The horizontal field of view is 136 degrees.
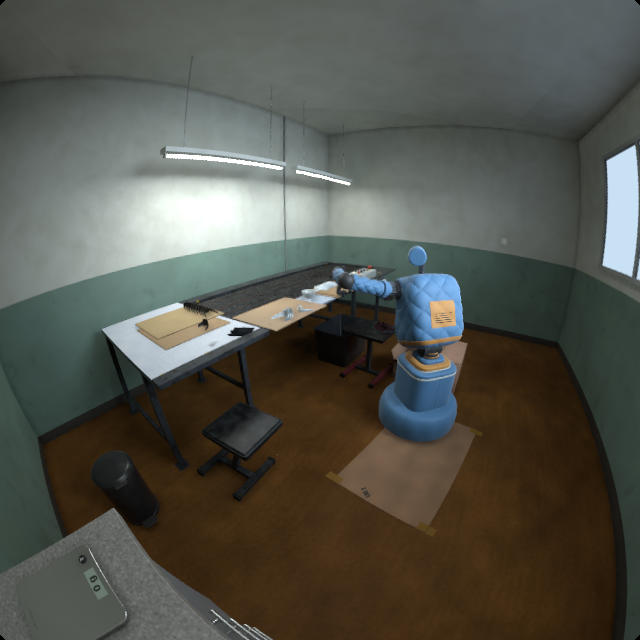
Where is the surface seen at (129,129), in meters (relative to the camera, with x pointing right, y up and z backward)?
(-1.505, 1.505, -1.380)

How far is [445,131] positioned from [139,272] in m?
3.808

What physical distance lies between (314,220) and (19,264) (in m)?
3.554

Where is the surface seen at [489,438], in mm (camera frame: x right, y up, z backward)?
(1193, -834, -1517)

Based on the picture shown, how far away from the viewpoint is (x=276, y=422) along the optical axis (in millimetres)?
1203

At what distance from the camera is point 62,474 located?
1012 mm

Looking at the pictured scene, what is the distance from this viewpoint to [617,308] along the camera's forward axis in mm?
1241

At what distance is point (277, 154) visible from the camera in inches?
111.30

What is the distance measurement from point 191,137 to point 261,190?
1054 mm

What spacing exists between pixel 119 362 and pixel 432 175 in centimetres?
402.9

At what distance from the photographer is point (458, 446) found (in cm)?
149.8

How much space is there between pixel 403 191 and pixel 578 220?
241.8 cm

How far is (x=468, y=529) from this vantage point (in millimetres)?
932

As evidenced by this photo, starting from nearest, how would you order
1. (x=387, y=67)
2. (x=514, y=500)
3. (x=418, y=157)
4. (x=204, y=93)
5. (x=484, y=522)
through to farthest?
(x=484, y=522) < (x=514, y=500) < (x=387, y=67) < (x=204, y=93) < (x=418, y=157)

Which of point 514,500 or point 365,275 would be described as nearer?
point 514,500

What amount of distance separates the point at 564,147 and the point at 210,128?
405.6 centimetres

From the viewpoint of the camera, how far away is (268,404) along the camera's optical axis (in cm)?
201.0

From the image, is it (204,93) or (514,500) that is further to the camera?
(204,93)

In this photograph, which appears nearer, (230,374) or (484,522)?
(484,522)

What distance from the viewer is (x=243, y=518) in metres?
1.083

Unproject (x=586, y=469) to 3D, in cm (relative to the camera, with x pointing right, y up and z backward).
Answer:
(183.5, -102.9, -99.4)

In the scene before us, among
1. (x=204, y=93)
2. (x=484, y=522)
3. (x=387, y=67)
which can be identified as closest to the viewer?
(x=484, y=522)

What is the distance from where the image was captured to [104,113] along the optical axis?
3.751 feet
